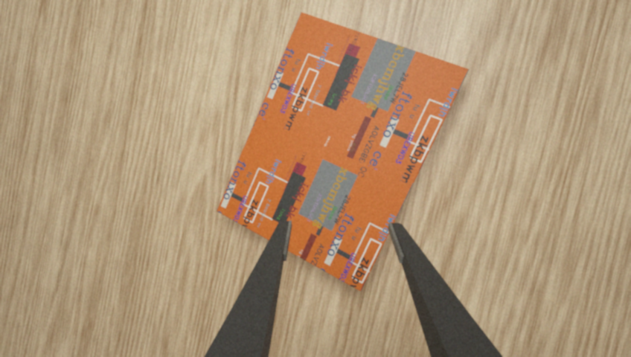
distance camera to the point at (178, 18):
14.2 in
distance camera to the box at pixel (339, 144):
11.1 in
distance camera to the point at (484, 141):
10.9 in
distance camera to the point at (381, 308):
11.7 in
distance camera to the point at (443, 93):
10.3 in
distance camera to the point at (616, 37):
10.0 in
